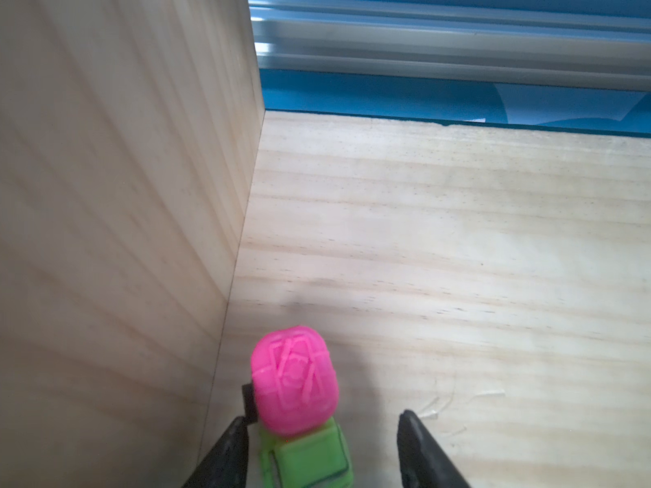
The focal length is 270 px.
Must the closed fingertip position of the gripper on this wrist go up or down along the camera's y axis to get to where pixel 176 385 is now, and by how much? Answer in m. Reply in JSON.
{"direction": "up", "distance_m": 0.017}

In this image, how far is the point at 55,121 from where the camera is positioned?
0.05 m

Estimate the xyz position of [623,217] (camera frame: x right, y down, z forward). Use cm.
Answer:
(17.2, -1.4, 16.2)

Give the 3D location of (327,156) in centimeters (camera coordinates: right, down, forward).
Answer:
(0.1, -4.8, 17.2)

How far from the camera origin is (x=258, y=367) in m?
0.07

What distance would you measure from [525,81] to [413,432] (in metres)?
0.25

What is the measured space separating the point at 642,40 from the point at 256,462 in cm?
32.8

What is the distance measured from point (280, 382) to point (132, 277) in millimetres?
44

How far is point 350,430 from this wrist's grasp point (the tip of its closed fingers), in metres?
0.02

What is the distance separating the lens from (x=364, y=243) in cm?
14.4

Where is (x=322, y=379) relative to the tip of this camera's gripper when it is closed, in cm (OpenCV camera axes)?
(0.1, -2.4, -1.7)

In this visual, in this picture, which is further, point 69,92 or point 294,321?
point 294,321

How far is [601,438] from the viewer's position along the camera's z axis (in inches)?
4.20

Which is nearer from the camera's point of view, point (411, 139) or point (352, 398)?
point (352, 398)

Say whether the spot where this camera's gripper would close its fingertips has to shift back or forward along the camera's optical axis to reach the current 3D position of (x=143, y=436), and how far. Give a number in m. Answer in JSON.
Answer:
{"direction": "back", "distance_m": 0.022}

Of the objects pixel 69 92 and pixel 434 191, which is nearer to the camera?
pixel 69 92

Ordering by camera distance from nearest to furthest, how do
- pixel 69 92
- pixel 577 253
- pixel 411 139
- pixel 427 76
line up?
pixel 69 92 < pixel 577 253 < pixel 411 139 < pixel 427 76

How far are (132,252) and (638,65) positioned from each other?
1.071 feet

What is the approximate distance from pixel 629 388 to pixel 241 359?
0.558 ft

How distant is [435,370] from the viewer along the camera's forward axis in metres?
0.12

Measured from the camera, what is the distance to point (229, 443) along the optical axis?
7.4 cm

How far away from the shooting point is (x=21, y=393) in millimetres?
40

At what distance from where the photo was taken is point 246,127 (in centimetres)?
14.7

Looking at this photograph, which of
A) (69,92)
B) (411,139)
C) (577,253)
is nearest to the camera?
(69,92)

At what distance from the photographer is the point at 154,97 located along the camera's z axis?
7.3 centimetres

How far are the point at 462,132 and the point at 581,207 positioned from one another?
8.0 centimetres

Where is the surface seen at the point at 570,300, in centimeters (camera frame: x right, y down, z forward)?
(12.1, 2.7, 13.5)
